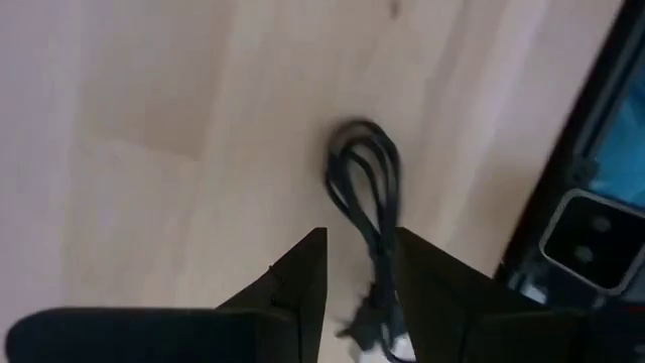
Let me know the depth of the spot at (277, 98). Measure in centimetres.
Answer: 13.9 centimetres.
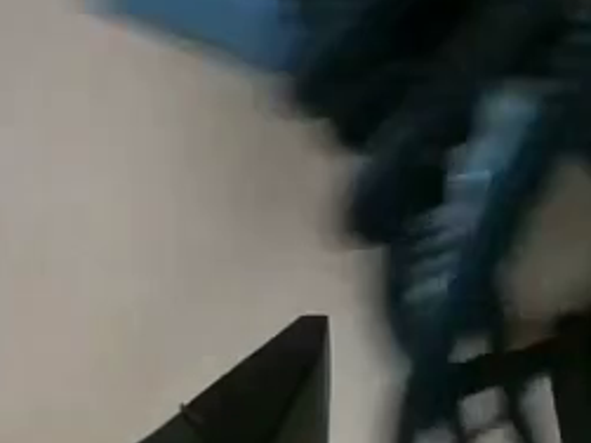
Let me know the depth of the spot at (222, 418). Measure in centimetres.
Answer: 7.4 centimetres.
